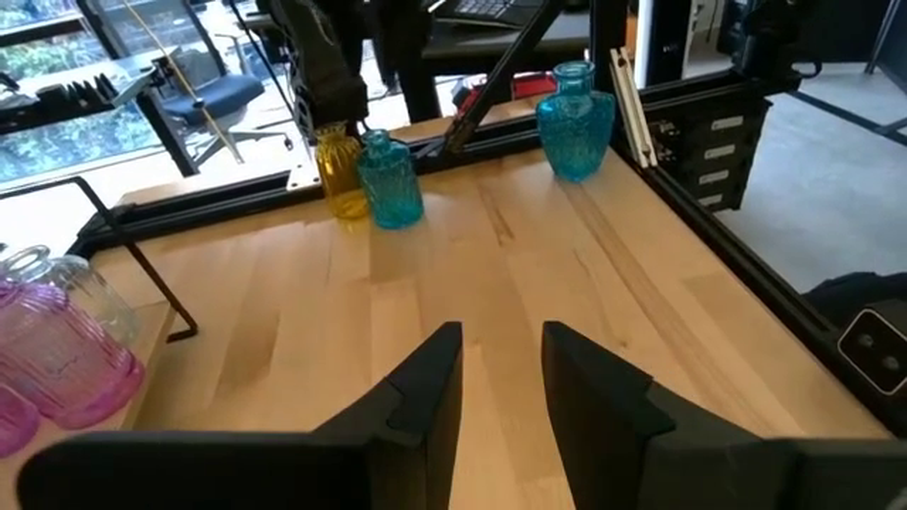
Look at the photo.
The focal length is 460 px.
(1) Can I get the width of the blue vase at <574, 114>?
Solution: 8 cm.
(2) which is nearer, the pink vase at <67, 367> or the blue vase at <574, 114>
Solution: The pink vase.
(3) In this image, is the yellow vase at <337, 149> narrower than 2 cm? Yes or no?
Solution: No.
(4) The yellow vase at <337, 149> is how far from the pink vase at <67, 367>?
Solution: 32 cm.
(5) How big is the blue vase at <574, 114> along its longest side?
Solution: 13 cm.
